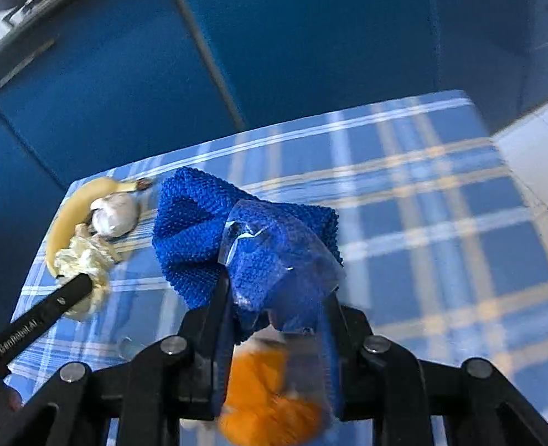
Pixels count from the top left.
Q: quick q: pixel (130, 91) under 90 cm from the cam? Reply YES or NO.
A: YES
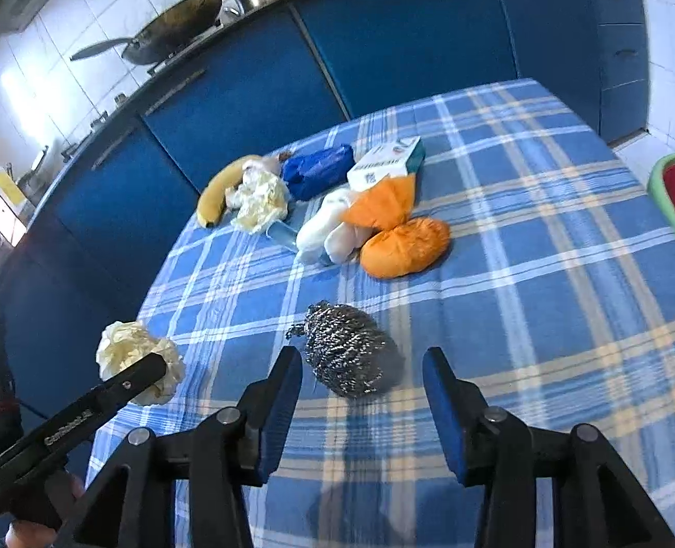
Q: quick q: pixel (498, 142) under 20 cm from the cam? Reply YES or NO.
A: NO
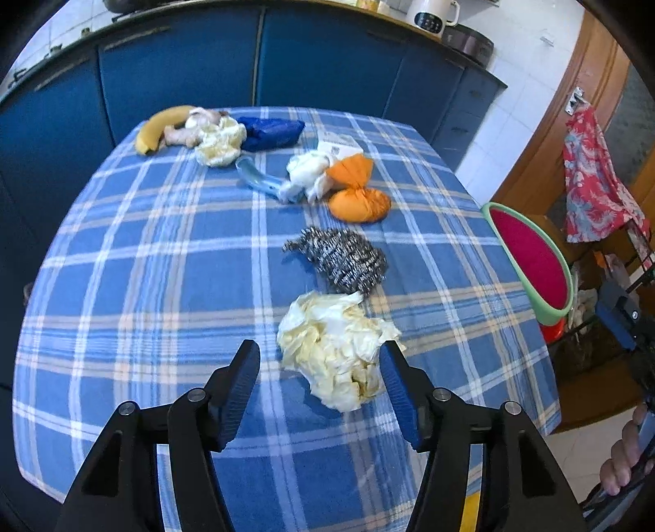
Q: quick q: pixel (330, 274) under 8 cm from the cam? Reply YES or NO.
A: NO
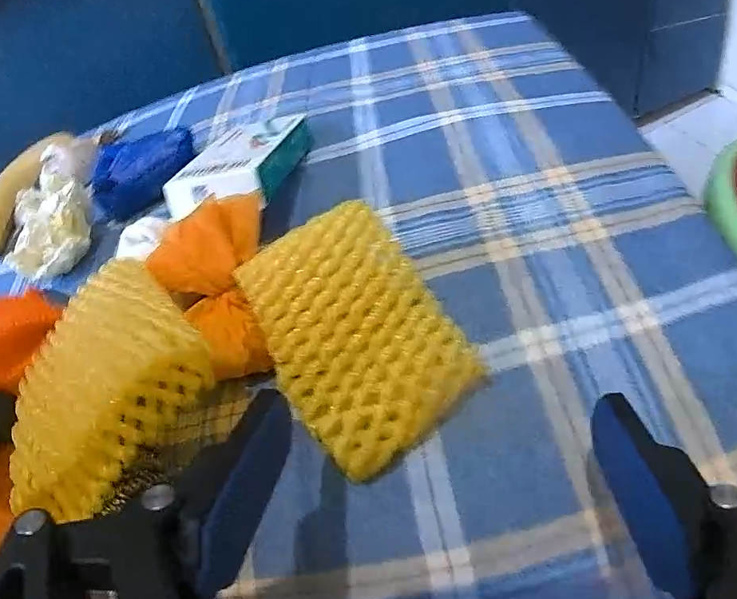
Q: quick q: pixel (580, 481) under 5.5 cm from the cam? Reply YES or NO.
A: NO
